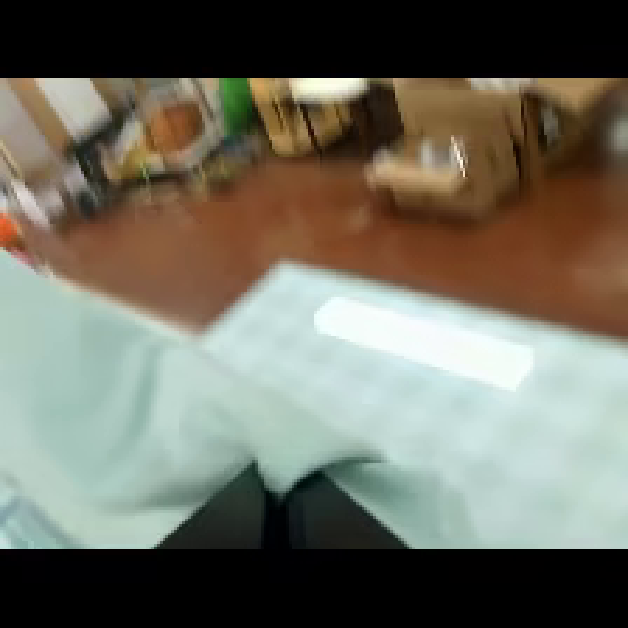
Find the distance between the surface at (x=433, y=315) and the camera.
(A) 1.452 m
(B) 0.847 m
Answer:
(B) 0.847 m
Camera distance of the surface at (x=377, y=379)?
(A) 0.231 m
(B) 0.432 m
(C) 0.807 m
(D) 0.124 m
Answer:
(C) 0.807 m
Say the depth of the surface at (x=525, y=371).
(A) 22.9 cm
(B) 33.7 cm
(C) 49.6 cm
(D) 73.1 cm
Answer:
(D) 73.1 cm
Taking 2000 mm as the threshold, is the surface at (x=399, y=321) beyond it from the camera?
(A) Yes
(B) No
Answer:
(B) No
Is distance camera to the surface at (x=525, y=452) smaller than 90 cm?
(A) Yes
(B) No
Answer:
(A) Yes
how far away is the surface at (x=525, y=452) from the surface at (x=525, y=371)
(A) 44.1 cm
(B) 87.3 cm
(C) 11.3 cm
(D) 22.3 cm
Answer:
(C) 11.3 cm
